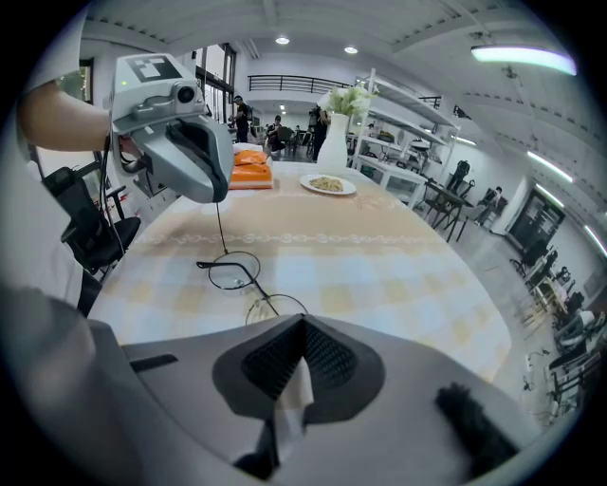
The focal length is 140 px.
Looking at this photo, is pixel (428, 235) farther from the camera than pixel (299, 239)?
yes
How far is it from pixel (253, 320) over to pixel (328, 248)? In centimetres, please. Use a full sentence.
The 3D distance between pixel (253, 320) and pixel (328, 248) comes to 12.5 cm.
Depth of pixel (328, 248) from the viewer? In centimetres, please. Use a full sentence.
From where the picture was taken, pixel (328, 248) is about 19.1 cm away.
